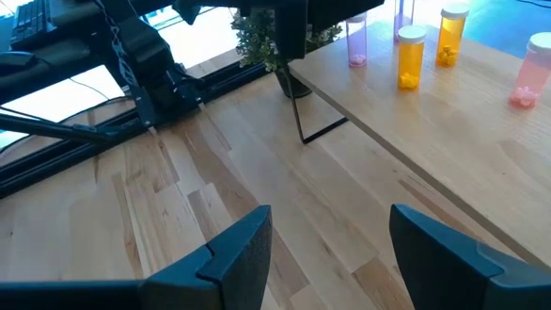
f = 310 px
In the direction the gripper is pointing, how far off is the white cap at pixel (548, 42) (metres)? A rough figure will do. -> The white cap at pixel (548, 42): 0.17 m.
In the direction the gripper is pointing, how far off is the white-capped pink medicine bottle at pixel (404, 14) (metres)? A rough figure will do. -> The white-capped pink medicine bottle at pixel (404, 14): 0.33 m.
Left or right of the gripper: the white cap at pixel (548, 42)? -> Right, that's it.
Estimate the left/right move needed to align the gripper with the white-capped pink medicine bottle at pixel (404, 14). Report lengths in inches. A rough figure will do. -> 4 in to the right, more or less.
